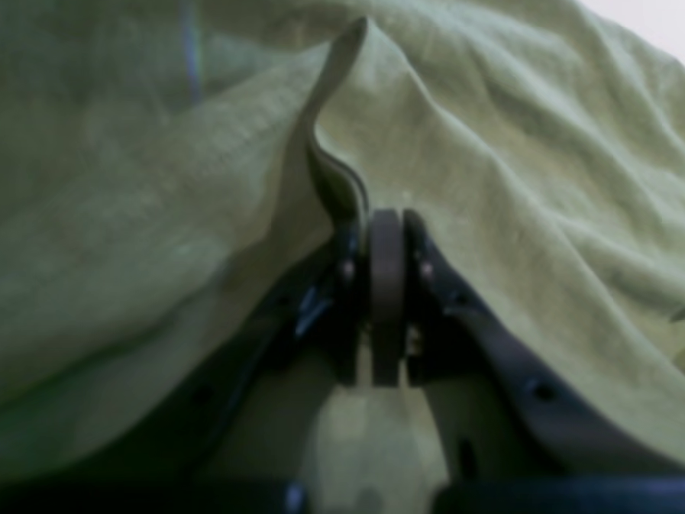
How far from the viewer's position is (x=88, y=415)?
0.099 metres

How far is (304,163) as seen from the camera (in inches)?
4.84

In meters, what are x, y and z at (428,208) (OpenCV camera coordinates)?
(0.028, -0.016, 0.134)

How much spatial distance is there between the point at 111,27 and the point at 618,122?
0.677 ft

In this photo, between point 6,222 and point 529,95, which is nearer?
point 6,222

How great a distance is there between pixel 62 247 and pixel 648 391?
0.225m

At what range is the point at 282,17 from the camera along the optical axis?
5.06 inches

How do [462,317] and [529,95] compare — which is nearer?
[462,317]

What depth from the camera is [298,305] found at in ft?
0.270

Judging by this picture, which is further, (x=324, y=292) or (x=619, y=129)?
(x=619, y=129)

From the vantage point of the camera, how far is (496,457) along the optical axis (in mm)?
64

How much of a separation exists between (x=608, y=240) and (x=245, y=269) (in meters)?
0.159

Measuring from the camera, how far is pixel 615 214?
0.607ft

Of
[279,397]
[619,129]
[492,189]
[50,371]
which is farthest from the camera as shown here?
[619,129]

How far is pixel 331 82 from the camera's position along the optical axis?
126mm

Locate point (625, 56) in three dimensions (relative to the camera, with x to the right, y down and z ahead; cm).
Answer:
(13.5, -9.6, 18.5)

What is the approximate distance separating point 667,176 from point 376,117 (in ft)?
0.588

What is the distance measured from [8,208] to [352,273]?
8.1cm

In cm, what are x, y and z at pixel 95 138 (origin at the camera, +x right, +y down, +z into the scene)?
(-6.2, -3.0, 10.9)

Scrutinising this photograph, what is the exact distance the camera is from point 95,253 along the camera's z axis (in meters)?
0.105

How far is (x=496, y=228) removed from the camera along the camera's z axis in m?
0.141

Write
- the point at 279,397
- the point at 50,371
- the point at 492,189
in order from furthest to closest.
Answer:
the point at 492,189
the point at 50,371
the point at 279,397
